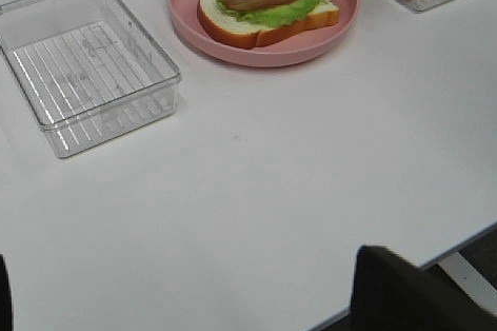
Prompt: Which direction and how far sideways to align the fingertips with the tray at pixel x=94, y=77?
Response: left: 80 mm

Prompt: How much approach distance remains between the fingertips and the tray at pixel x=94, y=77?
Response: approximately 427 mm

